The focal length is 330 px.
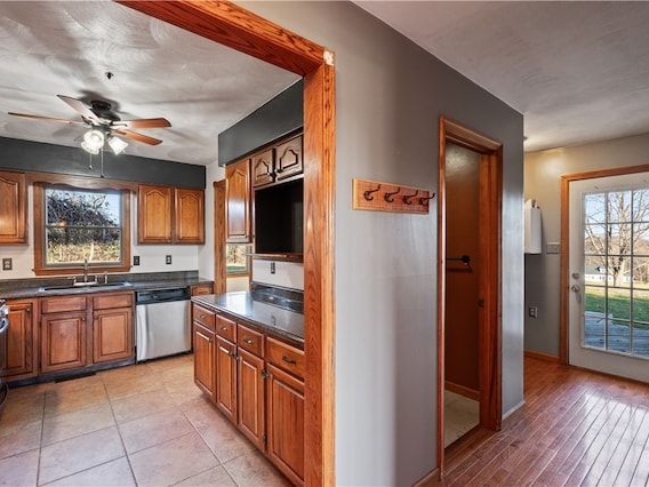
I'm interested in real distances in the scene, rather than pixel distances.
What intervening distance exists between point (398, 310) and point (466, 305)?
1667 millimetres

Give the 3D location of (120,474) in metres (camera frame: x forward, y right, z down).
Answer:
(2.01, -1.29, 1.46)

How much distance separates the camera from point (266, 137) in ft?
8.33

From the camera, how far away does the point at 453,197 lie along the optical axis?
3.18m

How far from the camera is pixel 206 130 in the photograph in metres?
3.22

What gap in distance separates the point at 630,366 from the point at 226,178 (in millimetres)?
4558

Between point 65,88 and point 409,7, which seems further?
point 65,88

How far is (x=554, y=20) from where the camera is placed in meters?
1.70

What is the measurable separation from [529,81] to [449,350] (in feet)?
7.78

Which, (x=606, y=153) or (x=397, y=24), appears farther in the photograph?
(x=606, y=153)

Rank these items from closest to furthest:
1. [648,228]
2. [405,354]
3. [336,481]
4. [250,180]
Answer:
[336,481]
[405,354]
[250,180]
[648,228]

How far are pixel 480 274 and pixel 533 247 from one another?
1898 millimetres

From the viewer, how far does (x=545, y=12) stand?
1.64m

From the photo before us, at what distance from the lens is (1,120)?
9.43ft

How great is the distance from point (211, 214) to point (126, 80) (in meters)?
2.48

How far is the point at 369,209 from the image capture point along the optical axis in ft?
5.28

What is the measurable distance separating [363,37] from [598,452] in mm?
3052

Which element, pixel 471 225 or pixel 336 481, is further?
pixel 471 225

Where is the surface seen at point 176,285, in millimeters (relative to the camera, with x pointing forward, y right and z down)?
(4080, -1882, 528)

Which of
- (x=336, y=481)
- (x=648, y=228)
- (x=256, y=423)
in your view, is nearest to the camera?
(x=336, y=481)

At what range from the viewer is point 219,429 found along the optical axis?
252cm

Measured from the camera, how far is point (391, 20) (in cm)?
166

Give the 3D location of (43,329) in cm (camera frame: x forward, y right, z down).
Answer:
(329, -293, 90)
